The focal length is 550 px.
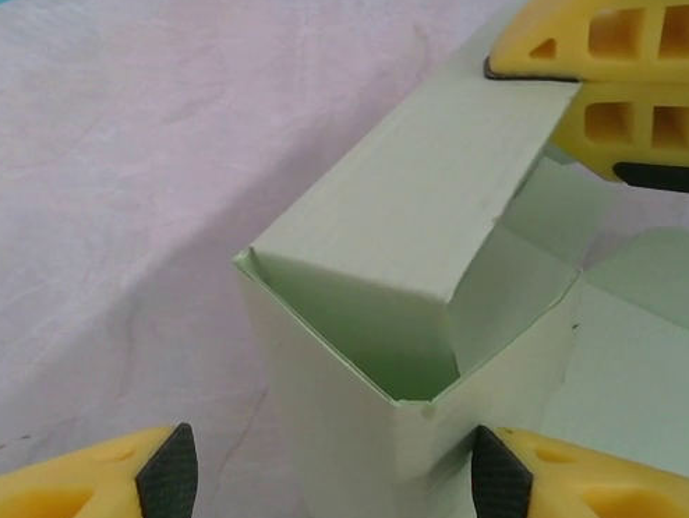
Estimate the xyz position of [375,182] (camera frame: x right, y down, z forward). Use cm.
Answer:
(0.6, -1.4, 10.2)

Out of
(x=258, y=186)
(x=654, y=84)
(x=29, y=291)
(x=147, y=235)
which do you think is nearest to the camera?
(x=654, y=84)

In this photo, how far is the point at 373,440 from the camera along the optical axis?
90 mm

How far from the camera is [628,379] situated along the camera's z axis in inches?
8.17

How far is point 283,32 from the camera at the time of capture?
1.184 feet

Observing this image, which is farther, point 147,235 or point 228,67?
point 228,67

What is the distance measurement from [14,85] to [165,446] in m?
0.298

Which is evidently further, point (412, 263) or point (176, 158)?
point (176, 158)

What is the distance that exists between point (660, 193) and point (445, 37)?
0.177m

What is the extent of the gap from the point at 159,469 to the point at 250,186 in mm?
195

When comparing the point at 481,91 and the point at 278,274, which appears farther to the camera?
the point at 481,91

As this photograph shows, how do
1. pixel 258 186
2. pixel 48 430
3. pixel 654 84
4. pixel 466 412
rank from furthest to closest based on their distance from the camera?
pixel 258 186 > pixel 48 430 > pixel 654 84 > pixel 466 412

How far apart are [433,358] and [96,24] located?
362 millimetres

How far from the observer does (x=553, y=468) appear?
75 millimetres

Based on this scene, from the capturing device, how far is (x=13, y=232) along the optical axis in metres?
0.229

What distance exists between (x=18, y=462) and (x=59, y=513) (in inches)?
4.71

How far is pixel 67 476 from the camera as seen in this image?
2.83 inches

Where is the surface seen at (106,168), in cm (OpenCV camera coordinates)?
(-11.5, -4.4, 26.1)

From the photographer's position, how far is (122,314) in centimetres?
20.8

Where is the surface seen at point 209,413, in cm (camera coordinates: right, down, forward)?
(-4.6, 5.2, 18.5)

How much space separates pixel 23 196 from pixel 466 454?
23.2 centimetres

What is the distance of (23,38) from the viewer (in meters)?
0.333

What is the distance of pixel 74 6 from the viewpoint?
36.5cm
